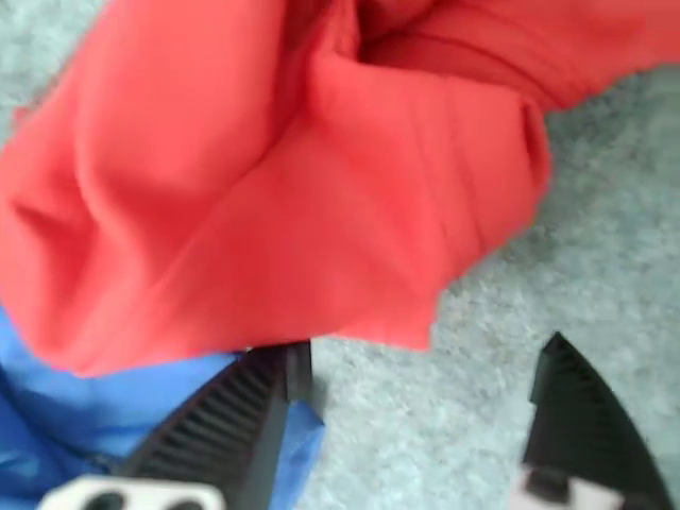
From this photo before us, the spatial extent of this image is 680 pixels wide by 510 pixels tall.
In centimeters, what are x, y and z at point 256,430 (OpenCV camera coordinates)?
(-1.6, 3.4, 9.2)

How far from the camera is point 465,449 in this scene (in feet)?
0.498

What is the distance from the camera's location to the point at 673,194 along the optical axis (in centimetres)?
12.5

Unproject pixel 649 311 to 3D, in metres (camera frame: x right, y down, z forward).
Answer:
(0.087, 0.015, 0.135)

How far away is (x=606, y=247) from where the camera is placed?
5.15 inches

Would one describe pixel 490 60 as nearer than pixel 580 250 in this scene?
Yes

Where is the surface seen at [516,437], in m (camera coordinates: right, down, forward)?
(0.055, 0.056, 0.149)

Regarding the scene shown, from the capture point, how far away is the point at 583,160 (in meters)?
0.125

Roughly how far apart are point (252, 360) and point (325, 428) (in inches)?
2.09

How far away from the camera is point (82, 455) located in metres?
0.154

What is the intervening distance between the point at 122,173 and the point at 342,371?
8.6cm

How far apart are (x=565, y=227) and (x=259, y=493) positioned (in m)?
0.101

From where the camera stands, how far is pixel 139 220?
10.1 centimetres

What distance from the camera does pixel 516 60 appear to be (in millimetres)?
110

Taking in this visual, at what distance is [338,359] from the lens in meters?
0.148

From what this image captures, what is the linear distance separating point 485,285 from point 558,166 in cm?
3.7

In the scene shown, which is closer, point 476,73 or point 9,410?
point 476,73

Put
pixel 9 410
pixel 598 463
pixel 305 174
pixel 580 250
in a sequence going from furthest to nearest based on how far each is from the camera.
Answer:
1. pixel 9 410
2. pixel 580 250
3. pixel 305 174
4. pixel 598 463

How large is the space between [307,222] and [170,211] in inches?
1.18

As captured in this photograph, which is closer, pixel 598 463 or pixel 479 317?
pixel 598 463

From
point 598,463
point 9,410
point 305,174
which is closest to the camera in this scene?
point 598,463

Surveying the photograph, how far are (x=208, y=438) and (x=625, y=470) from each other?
7.2 cm

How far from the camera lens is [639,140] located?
0.399 feet
